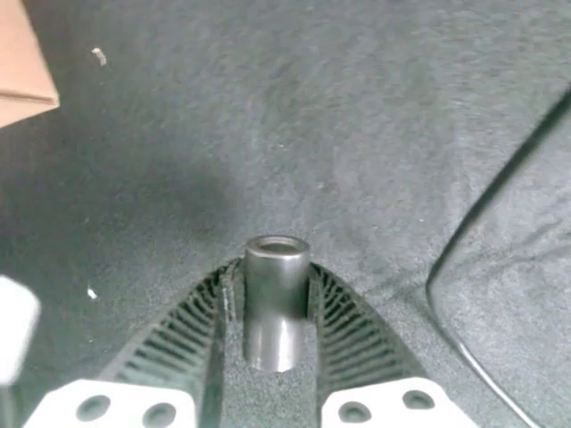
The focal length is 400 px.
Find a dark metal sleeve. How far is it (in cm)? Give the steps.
Location: (276, 298)
Endpoints: (271, 370), (277, 236)
Apparent size = sqrt((277 - 271)^2 + (370 - 236)^2) = 134 px
True size: about 4.1 cm
Distance from the camera = focal length * true size / apparent size = 400 * 4.1 / 134 = 12.2 cm
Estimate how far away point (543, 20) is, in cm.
14.3
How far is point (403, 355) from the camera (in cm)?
8.8
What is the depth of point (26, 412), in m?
0.202
